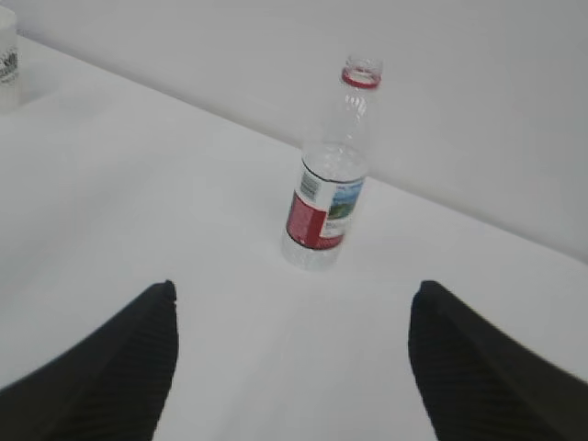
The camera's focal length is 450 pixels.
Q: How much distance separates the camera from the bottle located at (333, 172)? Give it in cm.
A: Around 39.4 centimetres.
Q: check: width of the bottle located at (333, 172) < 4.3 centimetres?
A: No.
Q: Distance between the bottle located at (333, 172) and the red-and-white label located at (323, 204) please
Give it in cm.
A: Around 3.4 centimetres.
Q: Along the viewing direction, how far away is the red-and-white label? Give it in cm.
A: Around 41.1 centimetres.
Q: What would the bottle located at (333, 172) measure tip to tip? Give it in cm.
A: Around 21.1 centimetres.
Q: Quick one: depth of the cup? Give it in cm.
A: Around 55.9 centimetres.
